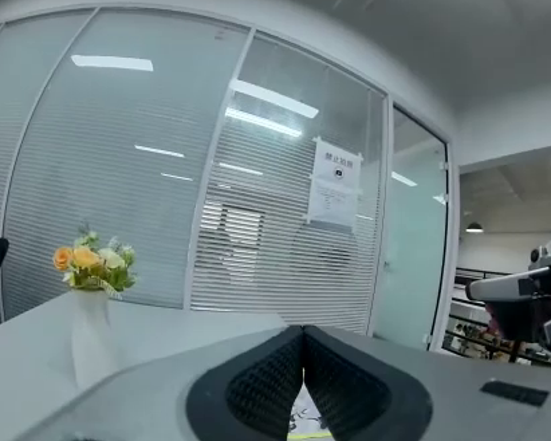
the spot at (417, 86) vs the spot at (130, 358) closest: spot at (130, 358)
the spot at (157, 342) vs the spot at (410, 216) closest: spot at (157, 342)
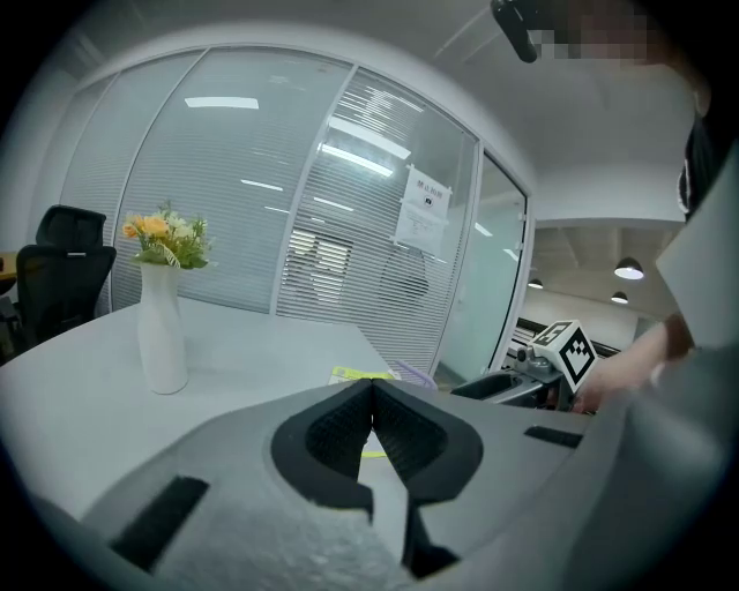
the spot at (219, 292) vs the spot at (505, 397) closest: spot at (505, 397)
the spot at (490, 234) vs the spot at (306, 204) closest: spot at (306, 204)
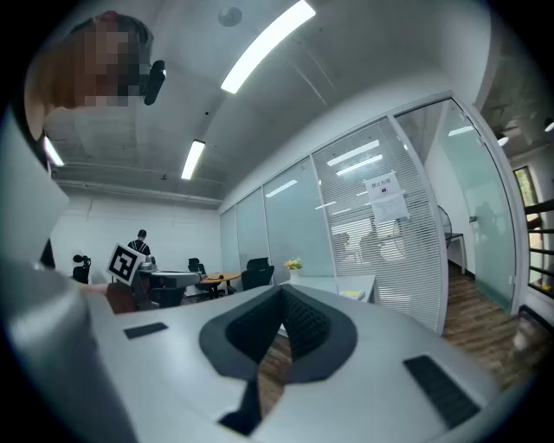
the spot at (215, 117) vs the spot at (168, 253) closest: spot at (215, 117)
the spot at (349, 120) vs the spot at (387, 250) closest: spot at (387, 250)
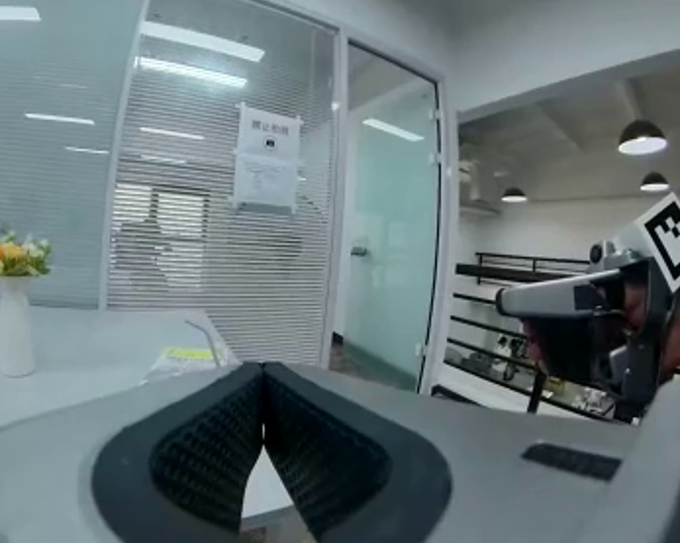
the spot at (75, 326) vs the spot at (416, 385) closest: spot at (75, 326)
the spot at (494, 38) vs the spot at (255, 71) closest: spot at (255, 71)
